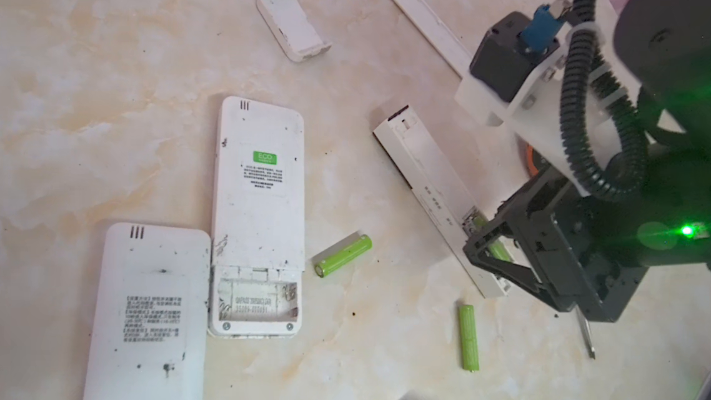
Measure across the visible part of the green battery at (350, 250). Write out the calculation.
Actual size ≈ 4.5 cm
Opposite edges: (315, 271), (371, 239)
Size in the image = √((371 − 315)² + (271 − 239)²) = 64 px
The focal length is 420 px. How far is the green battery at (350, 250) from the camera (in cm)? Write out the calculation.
Distance = focal length × actual size ÷ size in the image = 420 × 4.5 ÷ 64 = 29.5 cm
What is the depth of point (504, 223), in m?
0.262
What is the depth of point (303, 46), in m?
0.318
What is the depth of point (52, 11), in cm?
24.8
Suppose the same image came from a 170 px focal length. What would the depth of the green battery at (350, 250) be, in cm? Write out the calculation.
Distance = focal length × actual size ÷ size in the image = 170 × 4.5 ÷ 64 = 12.0 cm
